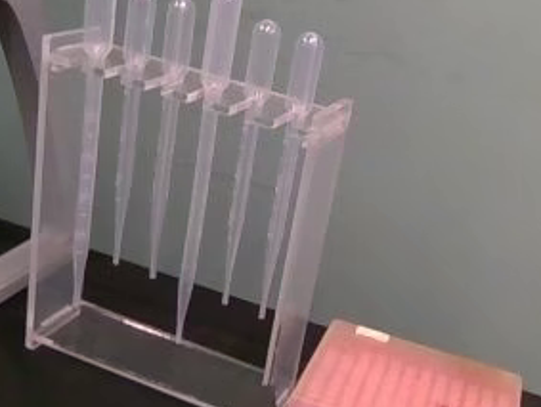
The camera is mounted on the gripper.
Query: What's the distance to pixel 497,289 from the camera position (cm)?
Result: approx. 80.2cm
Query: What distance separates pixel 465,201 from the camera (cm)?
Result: approx. 77.8cm
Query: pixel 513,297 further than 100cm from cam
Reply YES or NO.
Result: NO
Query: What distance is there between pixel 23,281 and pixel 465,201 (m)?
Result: approx. 0.448m
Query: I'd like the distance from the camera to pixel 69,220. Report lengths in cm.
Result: approx. 45.2cm
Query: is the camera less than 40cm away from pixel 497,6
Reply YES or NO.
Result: NO
